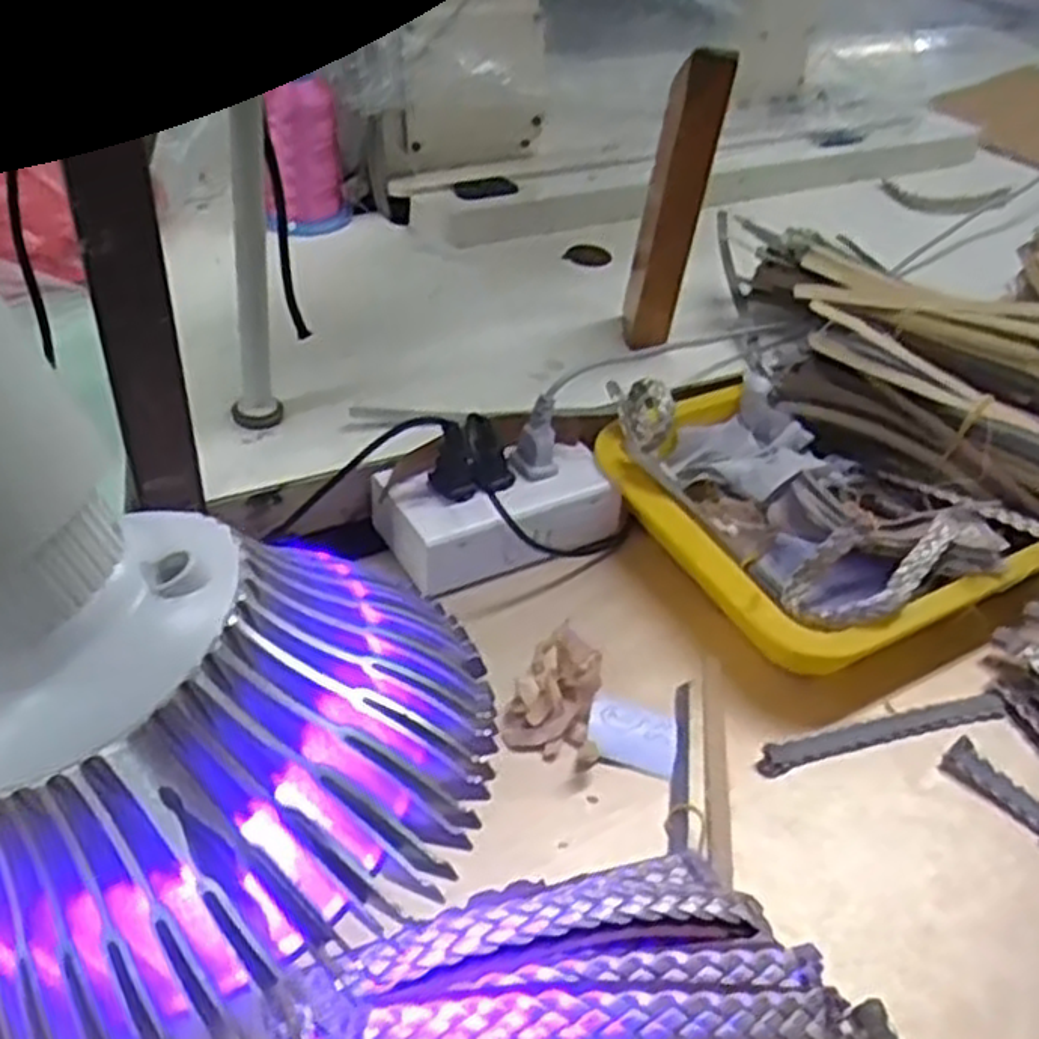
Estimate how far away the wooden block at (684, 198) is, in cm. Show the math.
Edge pixels: (712, 48), (636, 349)
Physical size ≈ 18.8 cm
Size in the image = √((712 - 636)² + (349 - 48)²) = 310 px
Focal length ≈ 1040 px
Distance = focal length × physical size / size in the image = 1040 × 18.8 / 310 = 63.1 cm
